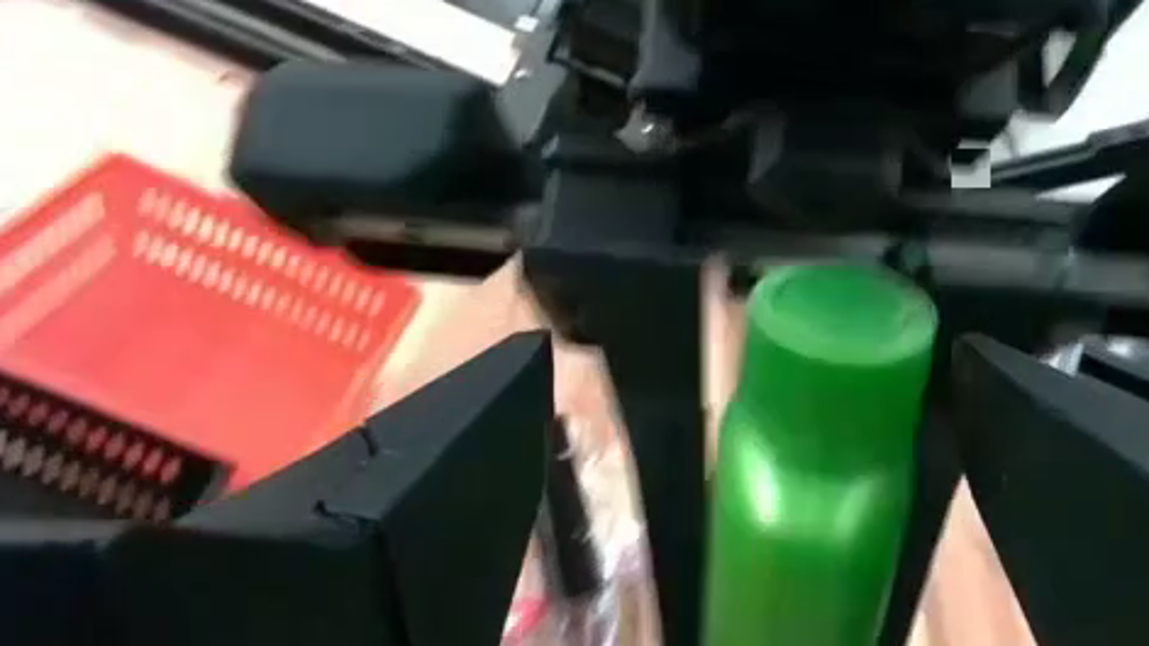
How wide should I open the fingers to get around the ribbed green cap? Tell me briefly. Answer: My estimate is 2.3 centimeters.
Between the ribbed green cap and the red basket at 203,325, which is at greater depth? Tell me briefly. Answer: The red basket, it's more distant.
